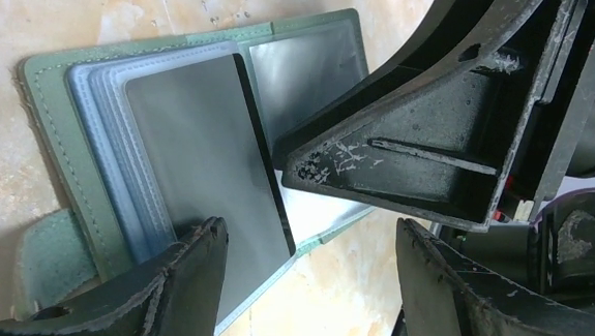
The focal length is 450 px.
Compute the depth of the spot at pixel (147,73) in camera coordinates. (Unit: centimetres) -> About 13.8 centimetres
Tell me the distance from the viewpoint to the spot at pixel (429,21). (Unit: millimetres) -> About 194 millimetres
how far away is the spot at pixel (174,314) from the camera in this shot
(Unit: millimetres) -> About 95 millimetres
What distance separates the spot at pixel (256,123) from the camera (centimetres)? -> About 17.6 centimetres
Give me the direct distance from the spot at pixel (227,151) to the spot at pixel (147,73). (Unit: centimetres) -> About 4.0 centimetres
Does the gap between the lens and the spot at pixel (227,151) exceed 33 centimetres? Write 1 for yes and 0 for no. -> 0
